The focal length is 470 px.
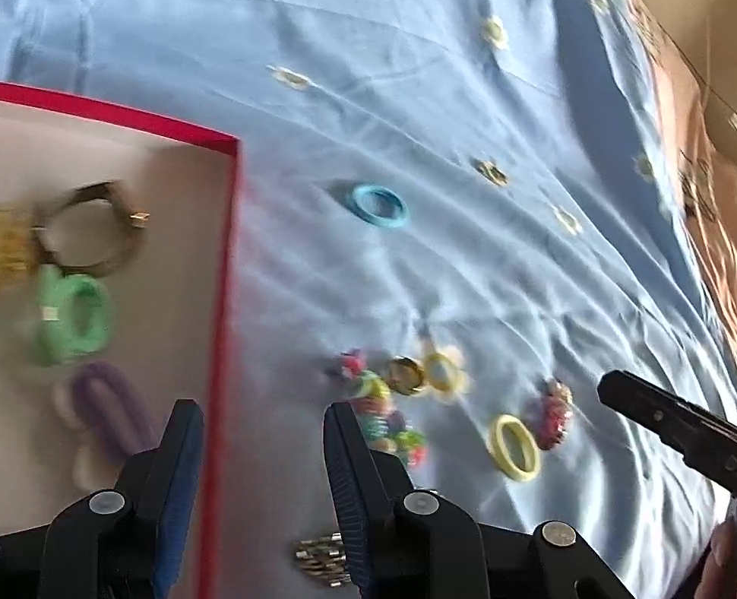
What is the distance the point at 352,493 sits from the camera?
0.276 ft

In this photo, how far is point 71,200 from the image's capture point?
0.212m

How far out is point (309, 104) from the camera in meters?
0.386

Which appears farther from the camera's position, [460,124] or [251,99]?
[460,124]

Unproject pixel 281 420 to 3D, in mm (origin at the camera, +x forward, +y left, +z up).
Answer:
(203, 38, -54)

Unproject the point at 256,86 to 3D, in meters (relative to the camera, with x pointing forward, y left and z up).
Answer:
(0.370, 0.091, 0.186)

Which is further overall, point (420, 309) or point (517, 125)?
point (517, 125)

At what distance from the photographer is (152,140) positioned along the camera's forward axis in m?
0.274

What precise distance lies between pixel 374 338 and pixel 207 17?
14.29 inches

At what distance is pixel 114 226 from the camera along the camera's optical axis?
0.223 meters

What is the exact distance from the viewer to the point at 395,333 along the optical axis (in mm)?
274

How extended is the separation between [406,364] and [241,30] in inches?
14.50

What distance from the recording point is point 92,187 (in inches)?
8.49

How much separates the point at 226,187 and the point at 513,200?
10.67 inches

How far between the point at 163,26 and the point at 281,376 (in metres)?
0.360

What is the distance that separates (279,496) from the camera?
179mm

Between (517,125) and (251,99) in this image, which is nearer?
(251,99)
